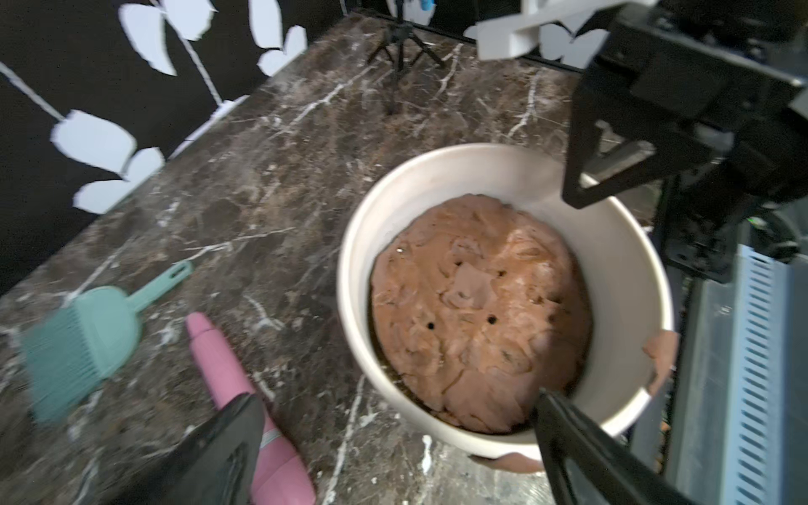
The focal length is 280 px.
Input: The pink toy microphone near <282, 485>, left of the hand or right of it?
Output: left
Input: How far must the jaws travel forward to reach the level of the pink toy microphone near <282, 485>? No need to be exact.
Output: 0.06 m
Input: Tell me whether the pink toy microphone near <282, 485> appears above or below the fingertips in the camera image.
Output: below
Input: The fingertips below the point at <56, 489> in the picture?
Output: no
